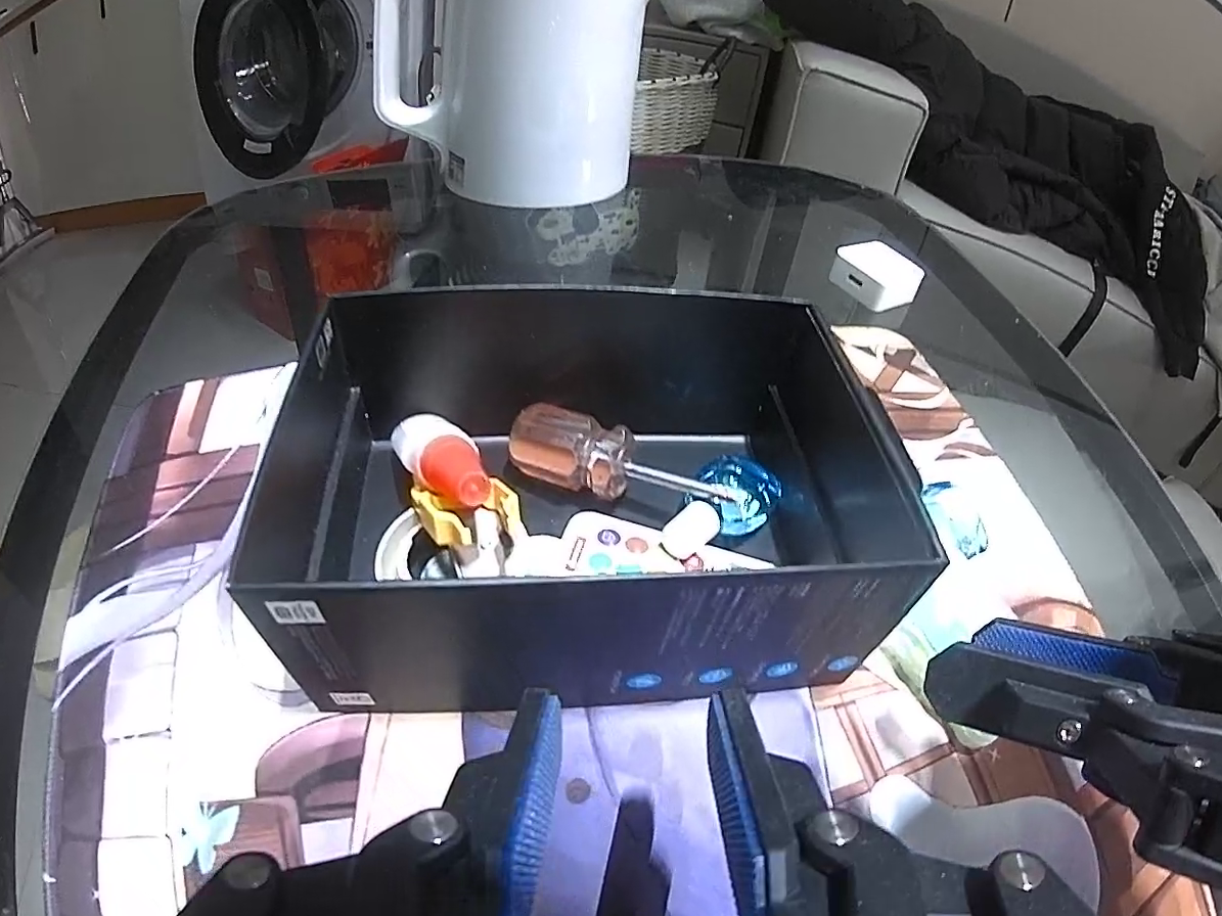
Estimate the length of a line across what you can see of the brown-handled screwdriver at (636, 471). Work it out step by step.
Real size ≈ 7.9 cm
Edge pixels: (510, 428), (723, 501)
Size in the image = sqrt((723 - 510)^2 + (501 - 428)^2) = 225 px
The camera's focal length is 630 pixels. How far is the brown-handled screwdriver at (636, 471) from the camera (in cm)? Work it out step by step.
Depth = focal length * real size / size in the image = 630 * 7.9 / 225 = 22.1 cm
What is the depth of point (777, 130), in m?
0.815
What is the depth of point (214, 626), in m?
0.182
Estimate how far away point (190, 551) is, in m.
0.197
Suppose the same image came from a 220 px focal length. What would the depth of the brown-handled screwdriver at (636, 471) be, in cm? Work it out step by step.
Depth = focal length * real size / size in the image = 220 * 7.9 / 225 = 7.7 cm
